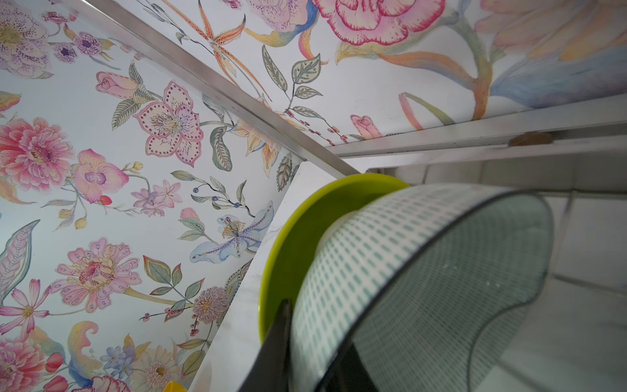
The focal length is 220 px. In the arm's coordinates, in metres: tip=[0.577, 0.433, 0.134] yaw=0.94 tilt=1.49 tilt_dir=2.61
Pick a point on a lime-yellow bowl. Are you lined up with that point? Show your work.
Lime-yellow bowl: at (298, 230)
Spot straight below the gripper: (302, 311)
Offset right in the image ≈ 0.018 m
Offset up in the image ≈ 0.022 m
Image right, in the arm's axes = (cos(yaw), sin(yaw)) = (cos(0.94), sin(0.94)) = (0.590, 0.808)
Image up, in the arm's axes = (-sin(yaw), cos(yaw)) = (-0.808, 0.590)
Move = offset right × image right + offset up × image up = 0.018 × (0.590, 0.808) + 0.022 × (-0.808, 0.590) = (-0.007, 0.028) m
Target = tip + move = (0.577, 0.433) + (-0.007, 0.028) = (0.570, 0.461) m
Distance to move = √((-0.007)² + 0.028²) = 0.029 m
Lined up (within 0.02 m)? 0.029 ≥ 0.02, so no
